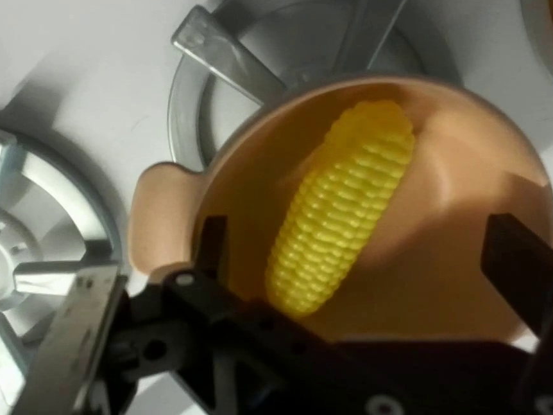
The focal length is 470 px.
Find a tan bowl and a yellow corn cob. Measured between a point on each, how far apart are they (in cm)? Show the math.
Tan bowl: pixel (416, 293), depth ~ 19.0 cm
Yellow corn cob: pixel (361, 157), depth ~ 15.5 cm
Difference across the image ~ 6.0 cm
Depth difference = 19.0 - 15.5 = 3.5 cm
Distance = sqrt(difference across the image**2 + depth difference**2) = sqrt(6.0**2 + 3.5**2) = 6.9 cm
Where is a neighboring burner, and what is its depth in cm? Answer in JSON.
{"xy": [25, 220], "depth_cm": 21.6}
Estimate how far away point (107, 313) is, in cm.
10.1
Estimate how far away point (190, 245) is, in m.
0.144
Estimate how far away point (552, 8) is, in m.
0.207
